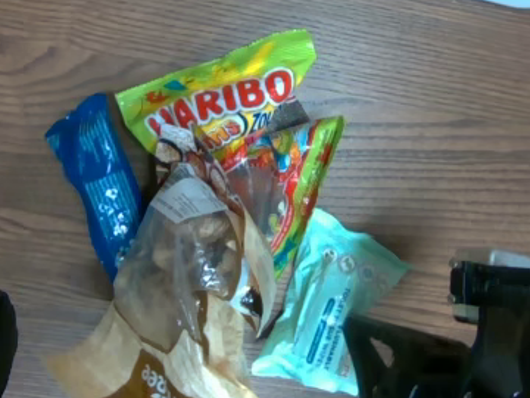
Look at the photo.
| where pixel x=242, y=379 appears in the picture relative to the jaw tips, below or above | below |
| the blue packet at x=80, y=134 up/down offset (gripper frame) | down: 5.3 cm |
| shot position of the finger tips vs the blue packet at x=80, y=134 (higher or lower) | lower |
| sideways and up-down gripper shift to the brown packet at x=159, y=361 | left: 5.9 cm, down: 16.0 cm |
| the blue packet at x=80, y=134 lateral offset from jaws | left: 11.6 cm |
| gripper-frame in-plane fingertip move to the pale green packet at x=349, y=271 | right: 6.6 cm, down: 16.7 cm |
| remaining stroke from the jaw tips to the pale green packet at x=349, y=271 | 21.1 cm |
